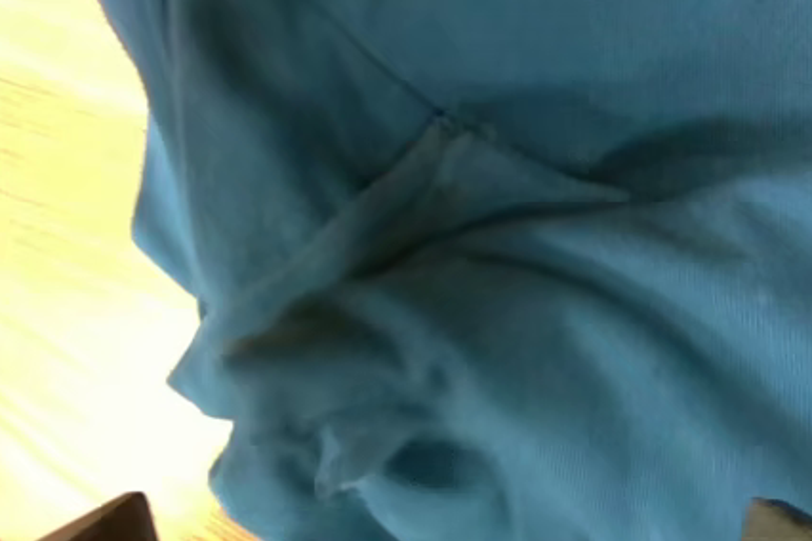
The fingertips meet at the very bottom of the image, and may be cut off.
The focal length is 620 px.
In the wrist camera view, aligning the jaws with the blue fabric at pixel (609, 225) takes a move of 5.0cm right and 0.6cm up.
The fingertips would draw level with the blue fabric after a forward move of 13.1cm.
